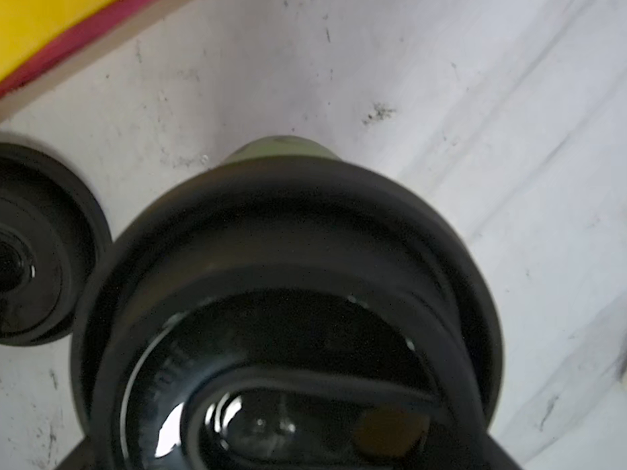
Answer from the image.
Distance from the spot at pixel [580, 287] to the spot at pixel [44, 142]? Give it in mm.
249 mm

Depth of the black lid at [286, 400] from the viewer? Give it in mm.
82 mm

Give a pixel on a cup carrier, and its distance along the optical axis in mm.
Not in this picture

